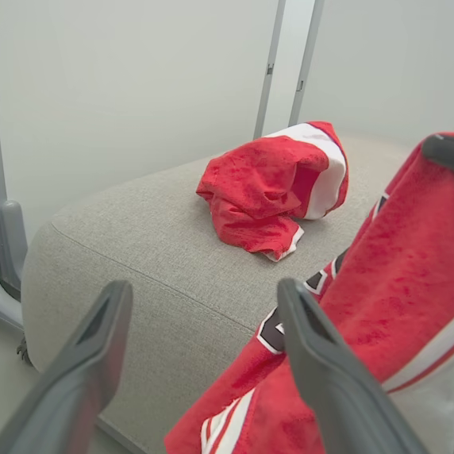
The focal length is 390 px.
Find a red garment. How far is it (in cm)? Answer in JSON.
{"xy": [275, 182], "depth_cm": 38.3}
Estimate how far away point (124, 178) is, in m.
0.967
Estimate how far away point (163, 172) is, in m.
0.630
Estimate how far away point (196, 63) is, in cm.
102.4
